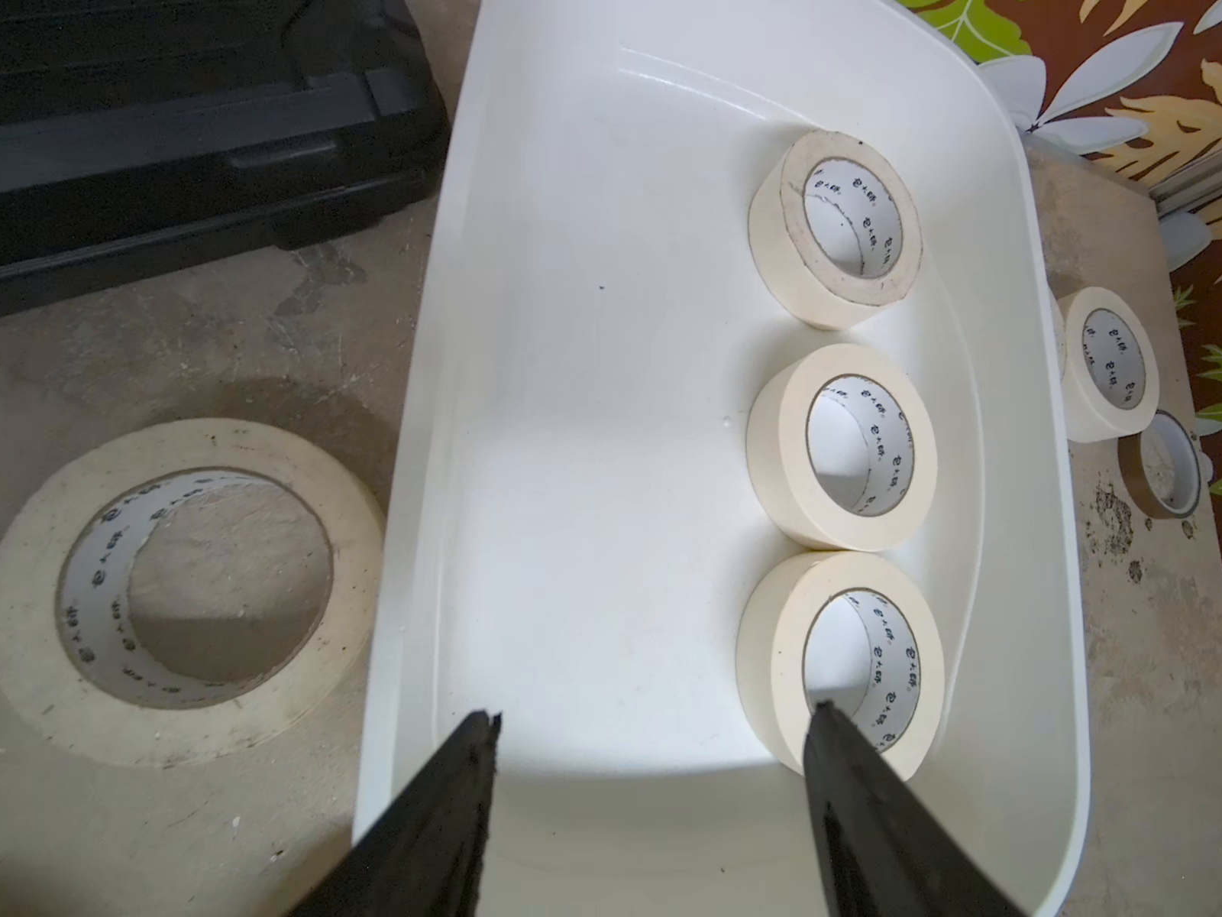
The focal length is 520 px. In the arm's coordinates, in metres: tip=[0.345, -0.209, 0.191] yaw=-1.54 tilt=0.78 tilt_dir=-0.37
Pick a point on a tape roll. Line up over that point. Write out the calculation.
Tape roll: pixel (832, 215)
Spot straight below the gripper: (533, 643)
Error right in the picture ≈ 0.200 m
Error up in the picture ≈ 0.272 m
Picture right, in the arm's axes = (cos(yaw), sin(yaw)) = (cos(-1.54), sin(-1.54)) = (0.031, -1.000)
Picture up, in the arm's axes = (-sin(yaw), cos(yaw)) = (1.000, 0.031)
Move = error right × picture right + error up × picture up = 0.200 × (0.031, -1.000) + 0.272 × (1.000, 0.031) = (0.278, -0.192) m
Goal = tip + move = (0.345, -0.209) + (0.278, -0.192) = (0.623, -0.401) m
Length of the move = √(0.278² + (-0.192)²) = 0.338 m
Already lined up (within 0.02 m)? 0.338 ≥ 0.02, so no
